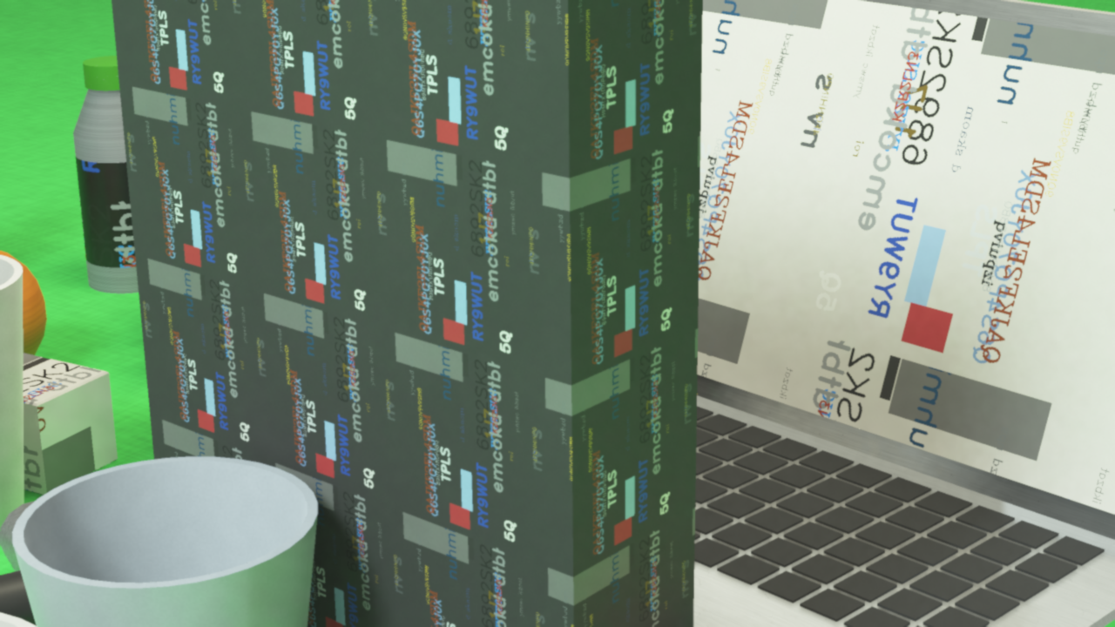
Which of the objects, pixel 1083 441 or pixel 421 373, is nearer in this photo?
pixel 421 373

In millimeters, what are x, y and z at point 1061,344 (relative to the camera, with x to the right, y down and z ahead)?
(194, 12, 701)

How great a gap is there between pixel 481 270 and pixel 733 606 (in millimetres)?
209

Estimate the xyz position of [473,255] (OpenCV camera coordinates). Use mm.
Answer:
(-22, -15, 480)

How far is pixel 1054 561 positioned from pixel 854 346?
0.140 meters

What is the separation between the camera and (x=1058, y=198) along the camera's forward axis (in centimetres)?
70.8

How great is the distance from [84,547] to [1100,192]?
39.8 cm

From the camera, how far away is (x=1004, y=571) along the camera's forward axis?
65.7 cm

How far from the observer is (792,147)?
79.7 centimetres

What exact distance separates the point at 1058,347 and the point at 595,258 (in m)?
0.301

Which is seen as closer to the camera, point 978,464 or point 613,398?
point 613,398

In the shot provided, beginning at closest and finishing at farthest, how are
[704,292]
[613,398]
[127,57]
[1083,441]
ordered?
[613,398]
[127,57]
[1083,441]
[704,292]

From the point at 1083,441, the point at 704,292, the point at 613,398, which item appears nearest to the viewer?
the point at 613,398

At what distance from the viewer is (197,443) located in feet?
1.917

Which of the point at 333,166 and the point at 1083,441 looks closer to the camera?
the point at 333,166

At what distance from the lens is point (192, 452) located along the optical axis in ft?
1.927

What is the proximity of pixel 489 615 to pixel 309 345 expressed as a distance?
95 millimetres

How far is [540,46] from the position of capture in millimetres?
445

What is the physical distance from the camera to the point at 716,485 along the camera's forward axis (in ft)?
2.385

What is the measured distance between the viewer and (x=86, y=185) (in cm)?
98.8

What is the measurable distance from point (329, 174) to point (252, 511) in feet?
0.375

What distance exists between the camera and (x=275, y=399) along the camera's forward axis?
0.551m

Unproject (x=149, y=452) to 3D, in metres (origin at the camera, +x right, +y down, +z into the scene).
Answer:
(-0.179, 0.061, 0.797)
